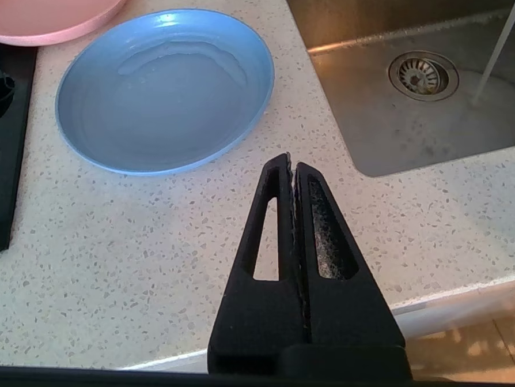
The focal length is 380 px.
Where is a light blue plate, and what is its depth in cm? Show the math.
Pixel: (166, 90)
Edge pixels: (56, 117), (273, 67)
Apparent span = √((273 - 56)² + (117 - 67)²) = 223 px
Actual span ≈ 19.9 cm
Distance = focal length · actual span / apparent span = 380 · 19.9 / 223 = 33.9 cm
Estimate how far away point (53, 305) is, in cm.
27.5
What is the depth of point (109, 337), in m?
0.260
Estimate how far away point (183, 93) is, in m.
0.371
